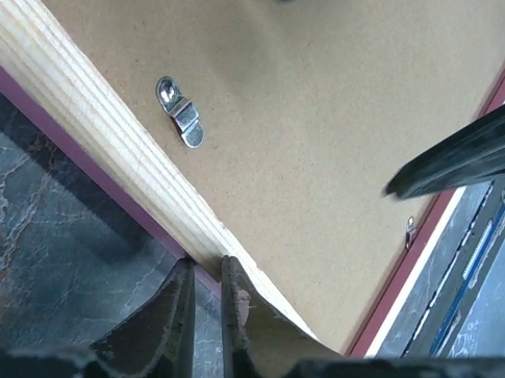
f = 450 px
Could you tell me how far to the left or right the metal turn clip near (180, 112) is from the fingers? Reply in plain English. The side-to-side move that centers the gripper on the metal turn clip near (180, 112) is 0.008 meters left.
Ignoring left-right and up-down, how far ahead of the fingers along the approach axis is the metal turn clip near (180, 112)? Reply in plain English. The axial distance from the jaws to the metal turn clip near (180, 112) is 0.032 meters.
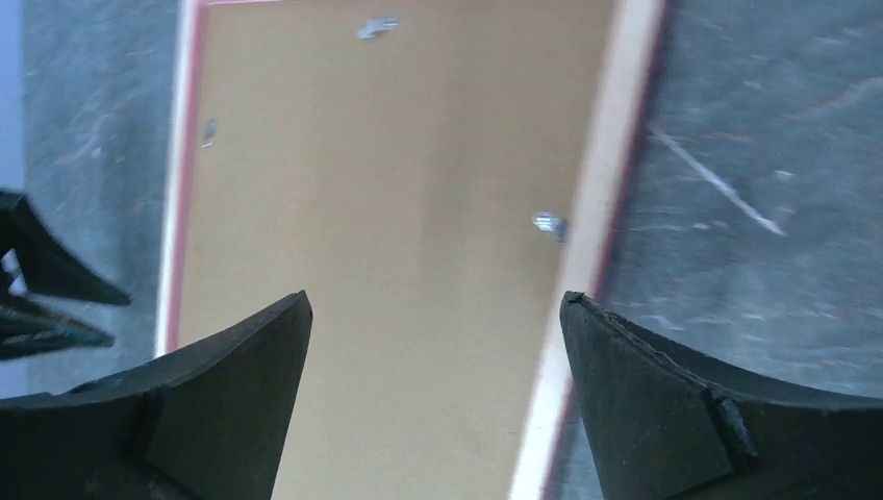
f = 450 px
Could you tell me how far to the left or right the backing near (417, 156) is from the fingers? Reply in plain English. The side-to-side move that centers the gripper on the backing near (417, 156) is 0.012 meters left.
Ignoring left-right and up-down, how far ahead of the fingers along the approach axis is the backing near (417, 156)? Reply in plain English. The axial distance from the jaws to the backing near (417, 156) is 0.129 meters.
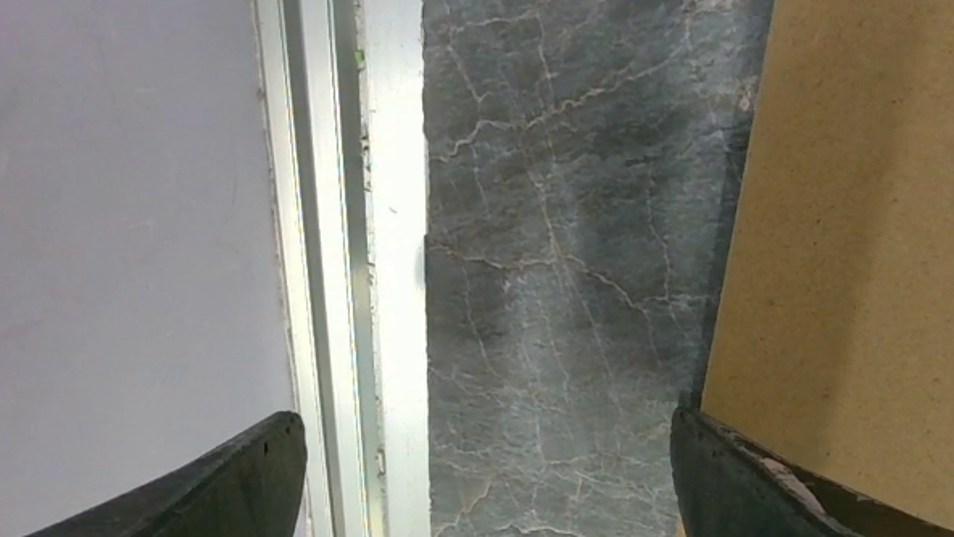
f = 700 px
Could you tell me how far to the left or right the aluminium rail near (361, 271) is from the fingers? Reply in plain English. The side-to-side move that centers the gripper on the aluminium rail near (361, 271) is 0.036 meters left.
Ignoring left-right and up-down, how far ahead of the fingers along the approach axis is the aluminium rail near (361, 271)? Reply in plain English. The axial distance from the jaws to the aluminium rail near (361, 271) is 0.059 meters.
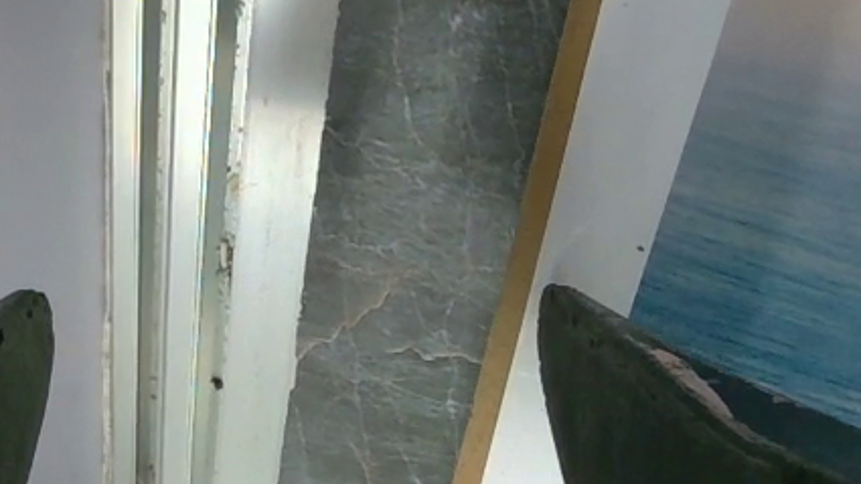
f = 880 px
Could you tell me how far to the left or right the metal rail near (211, 116) is from the fingers? Reply in plain English. The side-to-side move that centers the gripper on the metal rail near (211, 116) is 0.019 meters left.
Ignoring left-right and up-down, how far ahead of the fingers along the approach axis is the metal rail near (211, 116)? Reply in plain English. The axial distance from the jaws to the metal rail near (211, 116) is 0.064 meters.
